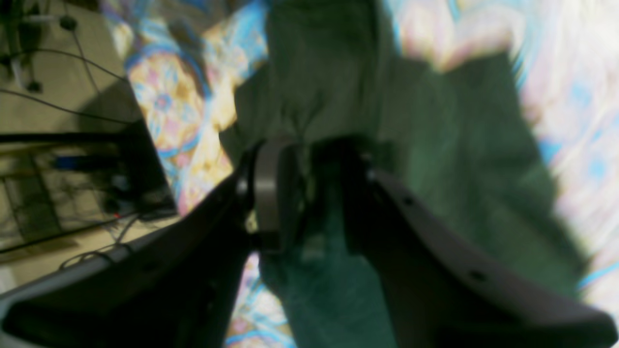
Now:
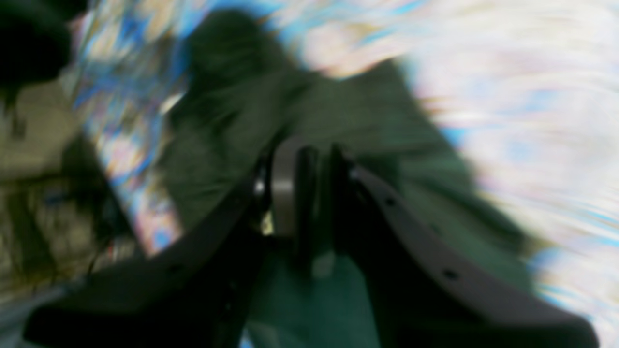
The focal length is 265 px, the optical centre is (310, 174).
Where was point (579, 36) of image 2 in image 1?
out of view
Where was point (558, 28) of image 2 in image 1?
out of view
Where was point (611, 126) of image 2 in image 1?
out of view
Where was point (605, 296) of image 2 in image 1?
out of view
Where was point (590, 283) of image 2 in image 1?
out of view
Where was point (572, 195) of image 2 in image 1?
out of view
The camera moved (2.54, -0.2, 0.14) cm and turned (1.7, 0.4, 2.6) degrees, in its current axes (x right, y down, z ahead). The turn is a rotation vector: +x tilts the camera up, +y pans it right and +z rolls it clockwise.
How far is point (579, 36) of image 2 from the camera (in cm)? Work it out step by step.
In image 1: out of view, so can't triangulate
Estimated depth: about 13.8 cm
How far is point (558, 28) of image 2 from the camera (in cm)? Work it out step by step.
In image 1: out of view, so can't triangulate
Estimated depth: about 14.0 cm
